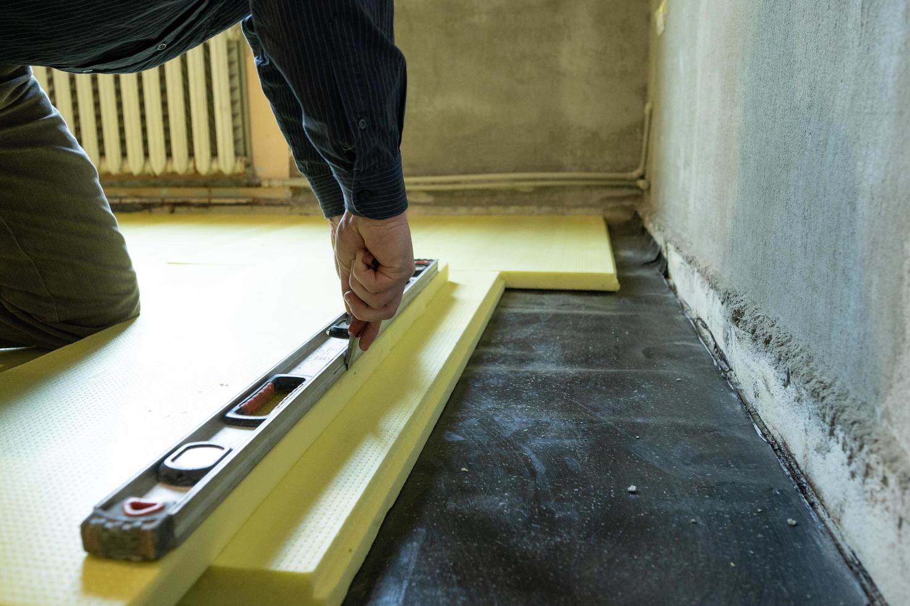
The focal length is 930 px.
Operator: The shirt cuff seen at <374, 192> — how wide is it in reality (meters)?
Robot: About 0.078 m.
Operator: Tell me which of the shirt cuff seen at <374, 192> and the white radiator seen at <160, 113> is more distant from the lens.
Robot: Farther: the white radiator
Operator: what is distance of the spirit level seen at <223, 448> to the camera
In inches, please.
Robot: That's 41.8 in.
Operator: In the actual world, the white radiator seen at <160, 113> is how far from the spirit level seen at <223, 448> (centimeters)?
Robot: The distance is about 272.4 cm.
